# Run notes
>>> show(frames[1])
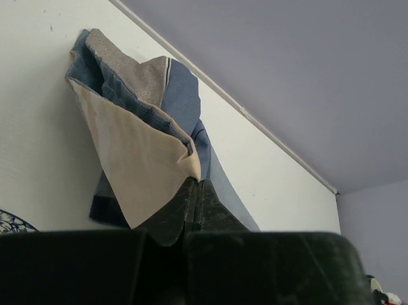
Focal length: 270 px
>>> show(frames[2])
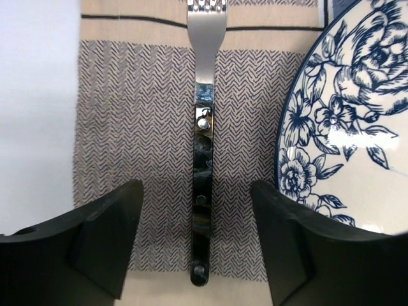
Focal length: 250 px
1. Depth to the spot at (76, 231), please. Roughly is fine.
8 cm
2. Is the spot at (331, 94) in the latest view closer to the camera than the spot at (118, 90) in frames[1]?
Yes
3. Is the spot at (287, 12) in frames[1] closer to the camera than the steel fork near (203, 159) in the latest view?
No
